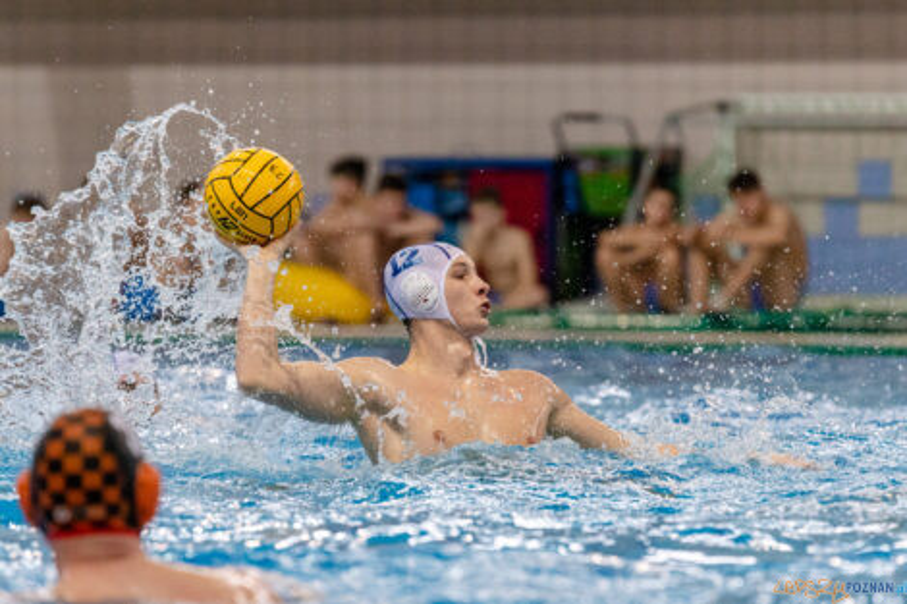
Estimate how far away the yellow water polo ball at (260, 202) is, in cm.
748.4
